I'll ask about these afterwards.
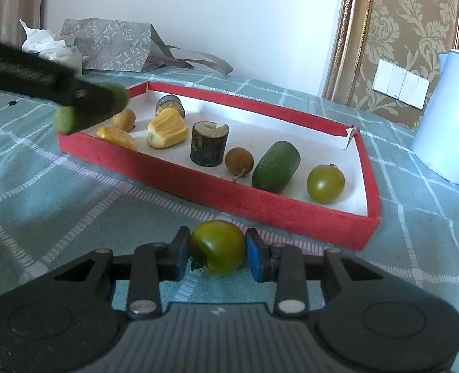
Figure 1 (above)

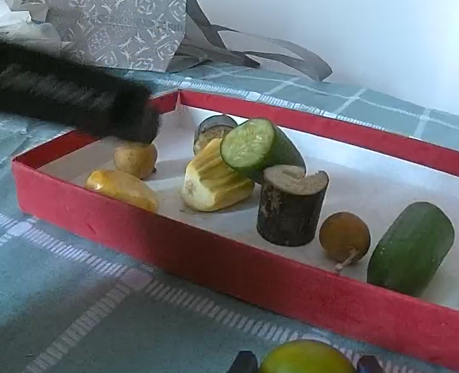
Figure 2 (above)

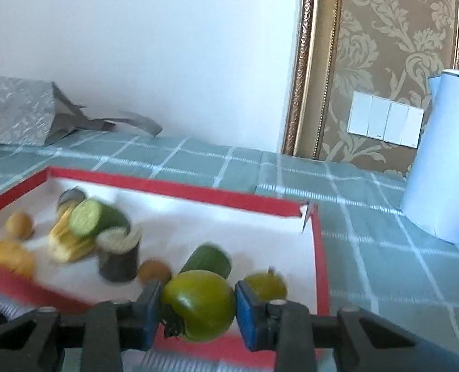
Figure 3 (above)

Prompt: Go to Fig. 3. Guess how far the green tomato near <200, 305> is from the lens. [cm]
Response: 12.1 centimeters from the camera.

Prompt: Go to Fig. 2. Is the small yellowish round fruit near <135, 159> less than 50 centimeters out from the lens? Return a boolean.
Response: True

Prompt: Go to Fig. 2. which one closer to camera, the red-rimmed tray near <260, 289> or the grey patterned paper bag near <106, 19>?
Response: That's the red-rimmed tray.

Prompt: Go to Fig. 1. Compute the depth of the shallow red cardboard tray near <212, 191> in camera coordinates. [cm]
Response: Roughly 18.8 centimeters.

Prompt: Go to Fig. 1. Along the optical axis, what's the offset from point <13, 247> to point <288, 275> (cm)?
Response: Looks like -5.3 centimeters.

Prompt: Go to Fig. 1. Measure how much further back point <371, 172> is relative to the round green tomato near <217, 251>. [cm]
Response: It's 9.0 centimeters farther away.

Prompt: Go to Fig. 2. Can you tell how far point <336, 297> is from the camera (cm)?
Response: Roughly 17.3 centimeters from the viewpoint.

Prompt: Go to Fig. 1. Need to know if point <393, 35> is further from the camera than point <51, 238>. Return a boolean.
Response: True

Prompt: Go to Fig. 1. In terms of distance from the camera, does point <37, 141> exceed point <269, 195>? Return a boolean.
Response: True

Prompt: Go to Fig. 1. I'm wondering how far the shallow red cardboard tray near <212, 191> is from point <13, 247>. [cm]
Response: Straight line: 15.9 centimeters.

